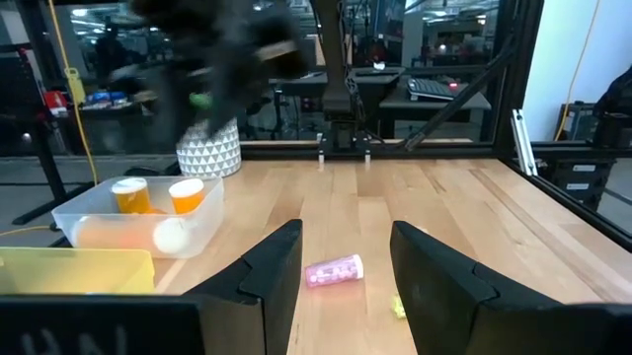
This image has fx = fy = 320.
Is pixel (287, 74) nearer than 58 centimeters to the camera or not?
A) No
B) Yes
B

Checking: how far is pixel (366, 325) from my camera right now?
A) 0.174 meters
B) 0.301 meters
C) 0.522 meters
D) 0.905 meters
B

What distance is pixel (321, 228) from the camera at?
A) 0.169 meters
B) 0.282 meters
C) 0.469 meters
C

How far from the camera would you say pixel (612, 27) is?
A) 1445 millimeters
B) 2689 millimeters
B

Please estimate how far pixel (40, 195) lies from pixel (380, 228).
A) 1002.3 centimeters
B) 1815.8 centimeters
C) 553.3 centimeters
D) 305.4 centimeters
D

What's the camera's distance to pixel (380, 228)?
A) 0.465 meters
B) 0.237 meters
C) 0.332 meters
A

